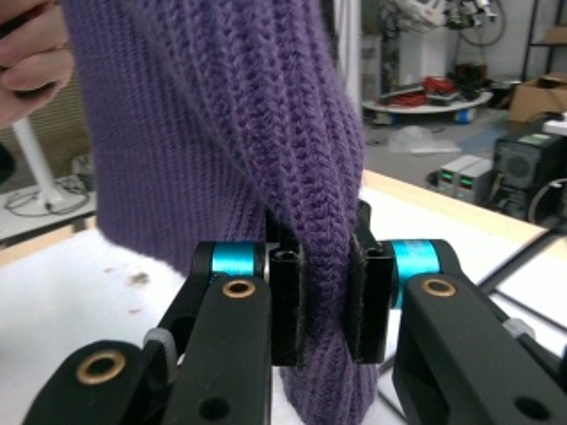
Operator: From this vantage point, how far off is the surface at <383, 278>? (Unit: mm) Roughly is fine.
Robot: 82 millimeters.
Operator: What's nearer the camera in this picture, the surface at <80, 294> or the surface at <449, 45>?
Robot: The surface at <80, 294>.
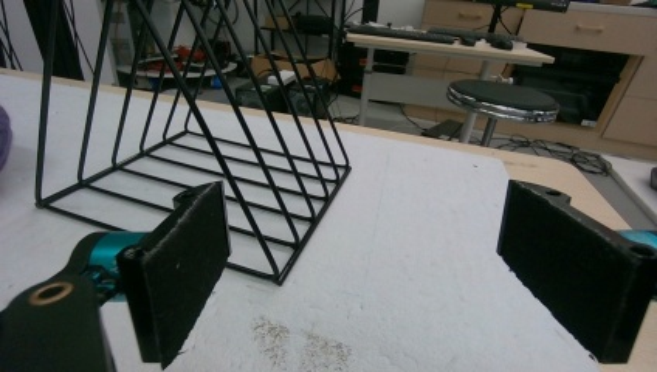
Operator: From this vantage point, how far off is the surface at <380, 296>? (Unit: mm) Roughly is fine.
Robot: 196 millimeters.
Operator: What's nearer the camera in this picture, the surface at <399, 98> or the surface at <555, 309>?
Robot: The surface at <555, 309>.
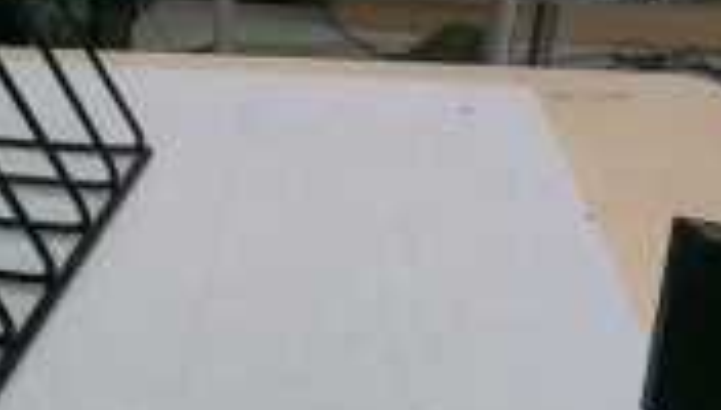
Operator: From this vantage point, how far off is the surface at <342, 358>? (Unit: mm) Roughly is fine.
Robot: 238 millimeters.
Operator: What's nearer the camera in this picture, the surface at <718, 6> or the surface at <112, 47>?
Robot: The surface at <112, 47>.
